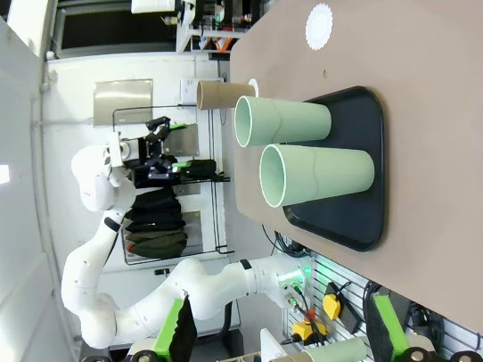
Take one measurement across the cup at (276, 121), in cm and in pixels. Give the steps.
True span: about 17.3 cm
Opposite edges: (234, 121), (331, 121)
Apparent span = 331 - 234 = 97 px
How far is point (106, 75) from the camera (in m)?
3.547
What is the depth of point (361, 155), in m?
0.471
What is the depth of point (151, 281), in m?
3.969
